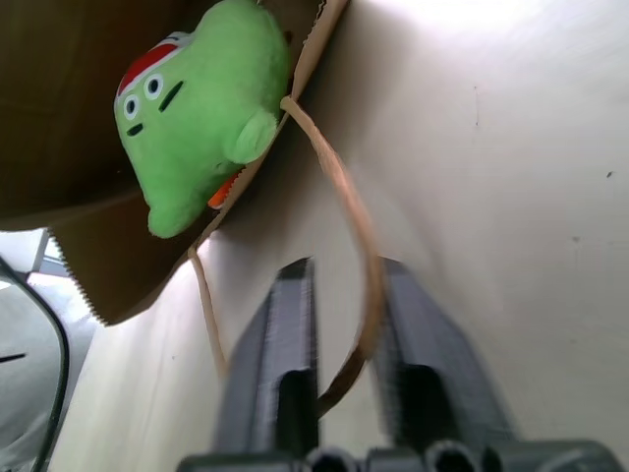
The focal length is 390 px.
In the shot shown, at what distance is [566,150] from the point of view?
3.71 inches

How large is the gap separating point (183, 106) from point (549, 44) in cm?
12.9

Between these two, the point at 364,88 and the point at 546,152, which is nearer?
the point at 546,152

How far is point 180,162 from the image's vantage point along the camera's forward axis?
0.168 metres

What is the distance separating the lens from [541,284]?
8.8cm

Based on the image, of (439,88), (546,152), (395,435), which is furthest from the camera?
(439,88)

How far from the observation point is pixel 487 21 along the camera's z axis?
0.126m

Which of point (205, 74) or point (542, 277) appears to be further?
point (205, 74)

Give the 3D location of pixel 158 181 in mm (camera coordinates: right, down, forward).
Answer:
(-68, -25, 174)

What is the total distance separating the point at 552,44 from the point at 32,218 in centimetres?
23.6

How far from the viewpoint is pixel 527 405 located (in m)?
0.083

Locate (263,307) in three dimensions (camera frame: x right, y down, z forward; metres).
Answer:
(-0.009, 0.014, 0.077)

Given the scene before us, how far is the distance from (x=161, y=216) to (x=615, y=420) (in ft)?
0.561

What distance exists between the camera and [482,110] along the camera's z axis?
0.118 metres

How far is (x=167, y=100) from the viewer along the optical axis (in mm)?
161

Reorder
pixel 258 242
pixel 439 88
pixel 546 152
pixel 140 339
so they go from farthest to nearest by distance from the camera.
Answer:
pixel 140 339
pixel 258 242
pixel 439 88
pixel 546 152

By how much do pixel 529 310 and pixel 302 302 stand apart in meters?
0.054

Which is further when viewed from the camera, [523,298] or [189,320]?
[189,320]

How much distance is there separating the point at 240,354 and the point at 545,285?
0.228 feet

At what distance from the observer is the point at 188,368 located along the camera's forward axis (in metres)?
0.255

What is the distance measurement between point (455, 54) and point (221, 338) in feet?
0.604

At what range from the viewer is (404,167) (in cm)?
13.8

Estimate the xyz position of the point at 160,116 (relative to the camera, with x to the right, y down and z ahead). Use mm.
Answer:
(-63, -51, 164)
